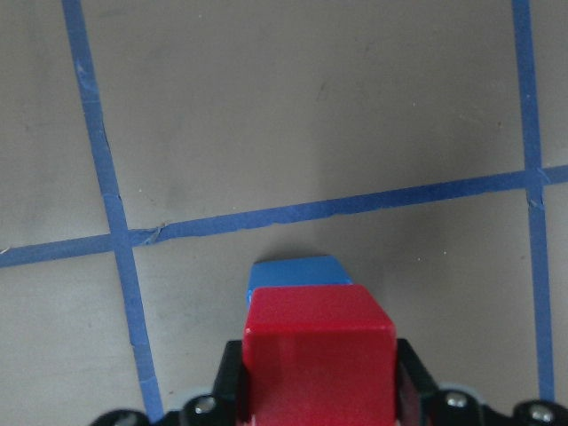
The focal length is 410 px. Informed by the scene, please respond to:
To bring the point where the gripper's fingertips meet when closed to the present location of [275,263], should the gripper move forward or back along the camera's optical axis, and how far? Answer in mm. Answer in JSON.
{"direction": "forward", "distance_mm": 72}

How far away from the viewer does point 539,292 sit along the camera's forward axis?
245 mm

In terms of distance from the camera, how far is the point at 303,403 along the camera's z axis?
0.138 m

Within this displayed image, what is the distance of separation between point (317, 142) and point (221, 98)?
0.188ft

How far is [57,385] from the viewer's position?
0.242m

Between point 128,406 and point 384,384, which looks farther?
point 128,406

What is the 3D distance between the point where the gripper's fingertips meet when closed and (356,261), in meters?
0.088

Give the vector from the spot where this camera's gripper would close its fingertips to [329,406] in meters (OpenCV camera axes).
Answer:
(0.003, 0.008, -0.021)

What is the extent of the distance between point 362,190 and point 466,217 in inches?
2.46

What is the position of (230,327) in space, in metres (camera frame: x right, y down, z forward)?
(-0.032, 0.066, 0.241)

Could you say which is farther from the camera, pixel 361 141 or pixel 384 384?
pixel 361 141

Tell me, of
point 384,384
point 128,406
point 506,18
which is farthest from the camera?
point 128,406

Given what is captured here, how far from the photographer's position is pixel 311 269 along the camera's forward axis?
0.700 feet

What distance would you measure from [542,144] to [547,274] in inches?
3.02

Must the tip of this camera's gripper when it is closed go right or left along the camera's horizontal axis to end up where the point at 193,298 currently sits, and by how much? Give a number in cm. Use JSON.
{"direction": "left", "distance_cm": 6.5}

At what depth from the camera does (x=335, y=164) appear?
9.08 inches

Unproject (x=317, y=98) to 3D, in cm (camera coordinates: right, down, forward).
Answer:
(1.7, -6.3, 22.6)

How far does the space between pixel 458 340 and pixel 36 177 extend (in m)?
0.259

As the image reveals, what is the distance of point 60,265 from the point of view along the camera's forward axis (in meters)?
0.233

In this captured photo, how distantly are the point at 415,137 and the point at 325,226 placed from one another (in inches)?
2.79

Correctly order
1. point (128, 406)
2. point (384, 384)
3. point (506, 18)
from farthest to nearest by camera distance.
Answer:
point (128, 406) > point (506, 18) > point (384, 384)

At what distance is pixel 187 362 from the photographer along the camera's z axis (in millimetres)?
243

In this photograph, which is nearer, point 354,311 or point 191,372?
point 354,311

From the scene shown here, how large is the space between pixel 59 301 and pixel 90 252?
0.035m

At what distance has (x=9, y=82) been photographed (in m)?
0.219

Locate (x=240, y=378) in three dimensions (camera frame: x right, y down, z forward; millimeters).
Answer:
(-14, 53, 133)

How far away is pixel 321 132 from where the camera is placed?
22.8 centimetres
